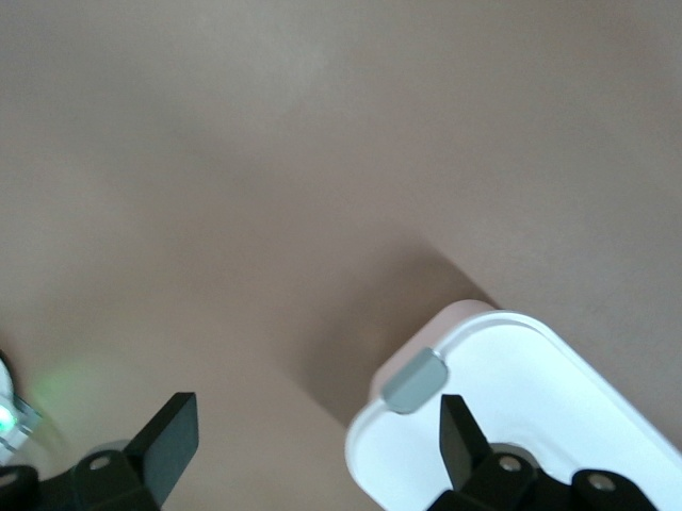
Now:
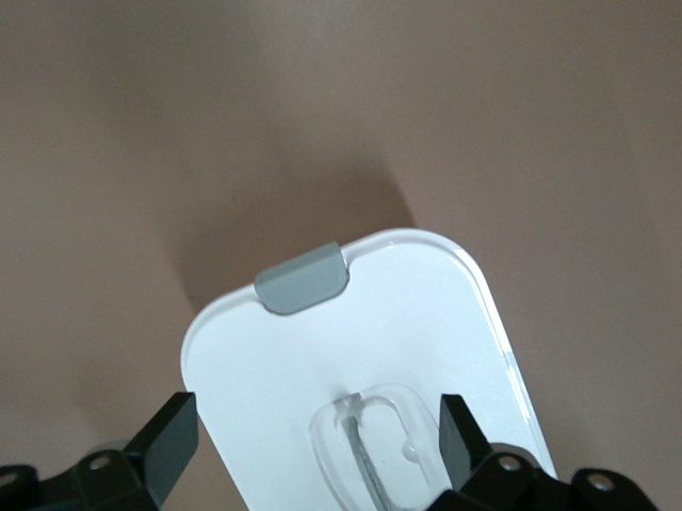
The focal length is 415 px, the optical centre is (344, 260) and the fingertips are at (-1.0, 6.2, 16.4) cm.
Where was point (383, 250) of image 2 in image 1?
[466, 341]
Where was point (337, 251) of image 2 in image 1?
[433, 355]
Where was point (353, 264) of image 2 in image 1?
[447, 359]
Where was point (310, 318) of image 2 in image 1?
[432, 407]
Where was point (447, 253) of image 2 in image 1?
[514, 325]
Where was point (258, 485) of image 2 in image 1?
out of view
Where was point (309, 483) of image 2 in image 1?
out of view
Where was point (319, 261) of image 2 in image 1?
[423, 366]
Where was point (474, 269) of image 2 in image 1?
[540, 326]
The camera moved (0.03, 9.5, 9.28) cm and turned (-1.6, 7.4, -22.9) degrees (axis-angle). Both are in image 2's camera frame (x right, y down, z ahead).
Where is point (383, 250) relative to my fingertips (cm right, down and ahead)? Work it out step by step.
Same point in image 1: (466, 341)
Lens distortion: small
Corrected for the turn = (466, 341) rotated by (1.6, -7.4, 22.9) degrees = (373, 357)
Parallax in y = 357 - 250 = 107 px
Pixels from centre = 357 - 260 = 97 px
Depth = (focal length × move down - pixels from centre × move ahead) / parallax = (415 × 9.5 - 97 × 9.28) / 107 = (3942.5 - 900.16) / 107 = 3042.34 / 107 = 28.4 cm
Right of the camera = (x - centre x) × depth / focal length = (383 - 344) × 28.4 / 415 = 2.7 cm
Down from the camera = (y - centre y) × depth / focal length = (250 - 260) × 28.4 / 415 = -0.7 cm
Offset = (right, down, depth) - fingertips = (2.7, -0.7, 28.4) - (-1.0, 6.2, 16.4) = (3.7, -6.9, 12.0) cm
Would the fingertips close on that exact spot? no
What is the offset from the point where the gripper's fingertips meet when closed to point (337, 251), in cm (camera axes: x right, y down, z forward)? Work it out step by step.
Same point in image 1: (433, 355)
Lens distortion: small
Corrected for the turn = (433, 355) rotated by (1.6, -7.4, 22.9) degrees = (339, 358)
Parallax in y = 358 - 251 = 107 px
Pixels from centre = 358 - 260 = 98 px
Depth = (focal length × move down - pixels from centre × move ahead) / parallax = (415 × 9.5 - 98 × 9.28) / 107 = (3942.5 - 909.44) / 107 = 3033.06 / 107 = 28.3 cm
Right of the camera = (x - centre x) × depth / focal length = (337 - 344) × 28.3 / 415 = -0.5 cm
Down from the camera = (y - centre y) × depth / focal length = (251 - 260) × 28.3 / 415 = -0.6 cm
Offset = (right, down, depth) - fingertips = (-0.5, -0.6, 28.3) - (-1.0, 6.2, 16.4) = (0.5, -6.8, 11.9) cm
Would the fingertips close on that exact spot? no
